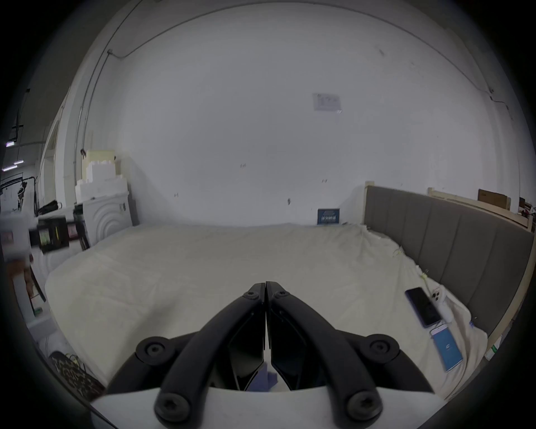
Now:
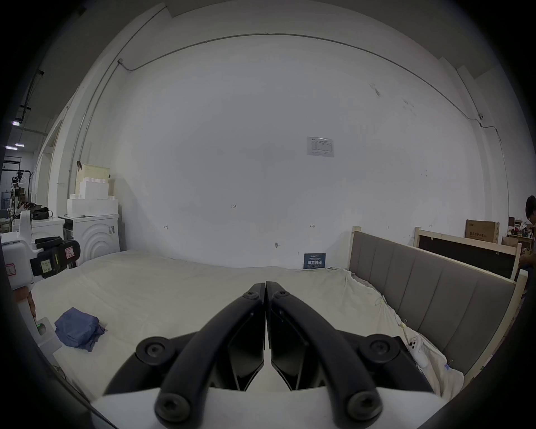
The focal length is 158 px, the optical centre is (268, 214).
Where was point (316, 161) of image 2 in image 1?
[324, 116]
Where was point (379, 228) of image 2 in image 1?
[392, 184]
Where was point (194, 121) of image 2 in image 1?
[194, 89]
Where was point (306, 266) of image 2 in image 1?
[320, 222]
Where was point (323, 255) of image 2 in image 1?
[337, 210]
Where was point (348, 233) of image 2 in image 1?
[361, 187]
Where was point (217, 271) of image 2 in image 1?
[231, 230]
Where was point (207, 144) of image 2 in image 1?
[210, 108]
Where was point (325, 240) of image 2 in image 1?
[337, 195]
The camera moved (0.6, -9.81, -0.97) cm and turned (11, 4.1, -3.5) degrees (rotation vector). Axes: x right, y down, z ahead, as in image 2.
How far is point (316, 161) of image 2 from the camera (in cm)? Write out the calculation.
Same point in image 1: (324, 116)
Lens distortion: too large to triangulate
Depth by eye ≈ 117.0 cm
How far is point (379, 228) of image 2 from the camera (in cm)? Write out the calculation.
Same point in image 1: (392, 184)
Lens distortion: too large to triangulate
Depth by eye ≈ 117.0 cm
